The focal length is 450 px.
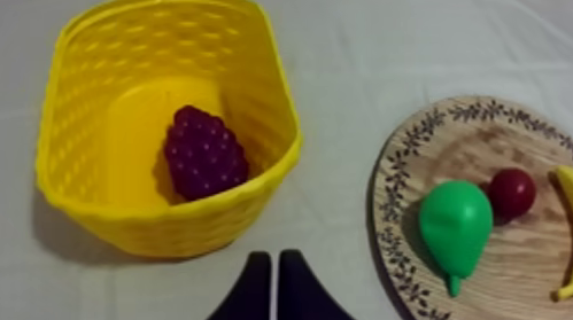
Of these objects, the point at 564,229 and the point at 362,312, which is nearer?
the point at 362,312

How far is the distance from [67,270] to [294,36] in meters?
0.37

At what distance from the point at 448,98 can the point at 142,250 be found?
0.37 m

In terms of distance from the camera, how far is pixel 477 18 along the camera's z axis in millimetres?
598

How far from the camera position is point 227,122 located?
0.45 metres

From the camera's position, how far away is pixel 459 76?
524 millimetres

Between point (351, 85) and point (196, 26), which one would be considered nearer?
point (196, 26)

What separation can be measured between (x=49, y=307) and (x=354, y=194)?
297 mm

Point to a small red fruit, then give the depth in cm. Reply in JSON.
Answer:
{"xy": [511, 192], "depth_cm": 38.4}

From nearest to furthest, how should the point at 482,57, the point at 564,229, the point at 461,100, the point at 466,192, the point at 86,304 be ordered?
the point at 86,304, the point at 466,192, the point at 564,229, the point at 461,100, the point at 482,57

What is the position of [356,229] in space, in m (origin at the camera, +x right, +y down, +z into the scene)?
(0.064, 0.064, 0.399)

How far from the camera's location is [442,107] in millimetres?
478

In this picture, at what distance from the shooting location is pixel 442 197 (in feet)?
1.21

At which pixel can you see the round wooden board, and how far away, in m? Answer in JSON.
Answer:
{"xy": [521, 299], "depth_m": 0.367}

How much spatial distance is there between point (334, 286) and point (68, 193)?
231 millimetres

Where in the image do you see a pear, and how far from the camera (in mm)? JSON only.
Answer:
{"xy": [456, 226], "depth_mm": 351}

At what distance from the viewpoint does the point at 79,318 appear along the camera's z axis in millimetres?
327

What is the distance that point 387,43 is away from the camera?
0.54 meters

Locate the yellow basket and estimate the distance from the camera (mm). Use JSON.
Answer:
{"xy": [74, 83], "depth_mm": 370}

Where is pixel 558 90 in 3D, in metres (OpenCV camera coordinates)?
(0.386, -0.099, 0.538)

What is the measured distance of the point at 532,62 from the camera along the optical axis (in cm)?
56.1
